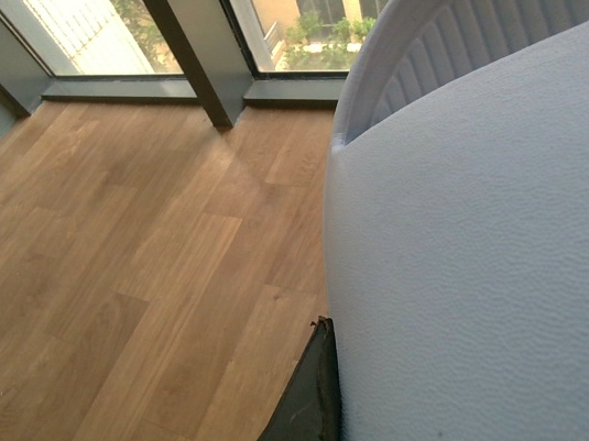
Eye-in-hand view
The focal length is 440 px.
<question>what is distance of point (156, 3) to the camera
(in inches) Format: JSON</question>
<answer>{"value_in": 42.0}</answer>
<question>If I drew a straight line from point (578, 89) to point (239, 261), how long would it be, in inches? Format: JSON</question>
<answer>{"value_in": 36.2}</answer>
<question>Any idea how far point (175, 179) is from point (132, 145), in inches? Format: JSON</question>
<answer>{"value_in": 11.3}</answer>
